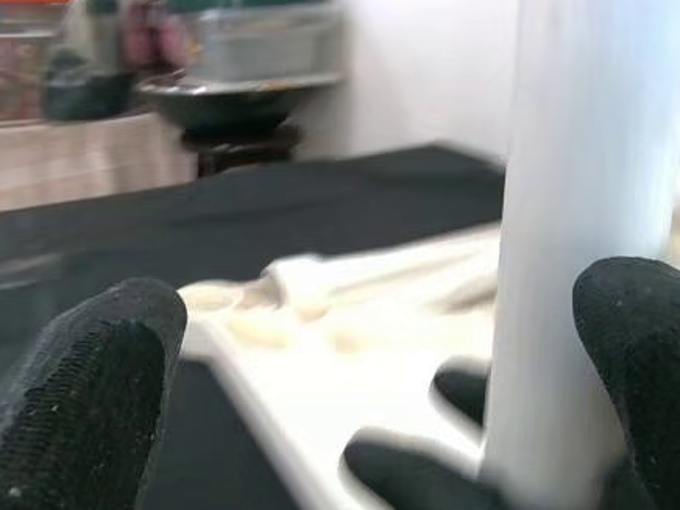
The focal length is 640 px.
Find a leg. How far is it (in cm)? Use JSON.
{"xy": [602, 153], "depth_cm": 11.7}
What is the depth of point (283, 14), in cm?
96.7
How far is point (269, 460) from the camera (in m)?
0.375
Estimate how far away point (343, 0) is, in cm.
96.8
